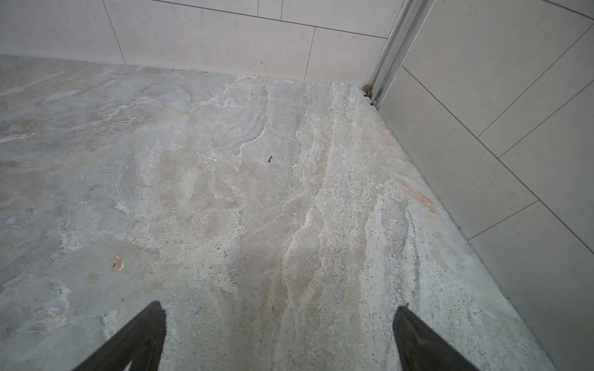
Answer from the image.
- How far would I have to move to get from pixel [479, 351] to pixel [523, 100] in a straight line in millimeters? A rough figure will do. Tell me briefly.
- Roughly 242 mm.
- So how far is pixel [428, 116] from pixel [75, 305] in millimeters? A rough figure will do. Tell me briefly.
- roughly 454 mm
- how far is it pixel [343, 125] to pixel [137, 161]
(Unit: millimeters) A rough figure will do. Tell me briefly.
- Roughly 269 mm in a straight line.
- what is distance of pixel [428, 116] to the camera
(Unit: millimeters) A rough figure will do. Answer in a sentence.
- It's about 331 mm away.
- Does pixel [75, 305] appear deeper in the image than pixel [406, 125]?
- no
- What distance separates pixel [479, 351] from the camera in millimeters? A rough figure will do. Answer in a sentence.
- I'd say 165 mm.
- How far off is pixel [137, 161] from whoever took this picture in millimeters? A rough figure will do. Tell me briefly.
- Depth: 219 mm.
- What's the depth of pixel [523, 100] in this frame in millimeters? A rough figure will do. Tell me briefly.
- Close to 225 mm.
